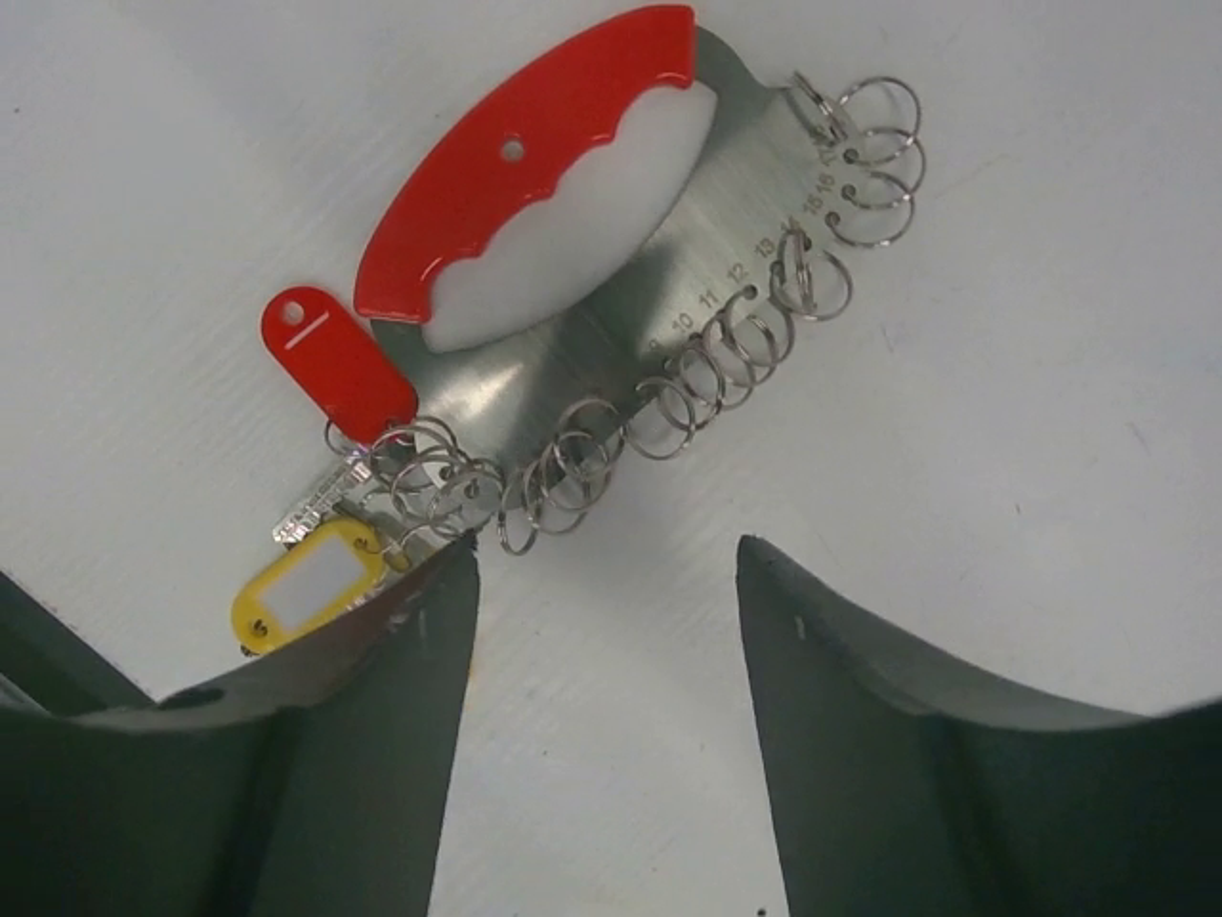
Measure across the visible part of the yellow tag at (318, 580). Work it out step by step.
Physical size ≈ 4.9 cm
Edge pixels: (239, 640), (379, 536)
Apparent size = sqrt((379 - 239)^2 + (640 - 536)^2) = 174 px
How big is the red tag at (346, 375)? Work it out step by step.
Physical size ≈ 4.5 cm
Edge pixels: (278, 294), (390, 427)
Apparent size = sqrt((390 - 278)^2 + (427 - 294)^2) = 174 px
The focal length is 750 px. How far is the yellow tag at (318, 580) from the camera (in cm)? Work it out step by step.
Distance from the camera = focal length * physical size / apparent size = 750 * 4.9 / 174 = 21.1 cm
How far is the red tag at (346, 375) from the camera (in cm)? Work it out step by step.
Distance from the camera = focal length * physical size / apparent size = 750 * 4.5 / 174 = 19.4 cm
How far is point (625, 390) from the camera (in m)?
0.210
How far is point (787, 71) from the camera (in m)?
0.200
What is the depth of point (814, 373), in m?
0.214
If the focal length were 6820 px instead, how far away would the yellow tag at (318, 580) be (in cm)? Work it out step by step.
Distance from the camera = focal length * physical size / apparent size = 6820 * 4.9 / 174 = 192.1 cm
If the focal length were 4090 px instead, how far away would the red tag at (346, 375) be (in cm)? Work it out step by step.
Distance from the camera = focal length * physical size / apparent size = 4090 * 4.5 / 174 = 105.8 cm
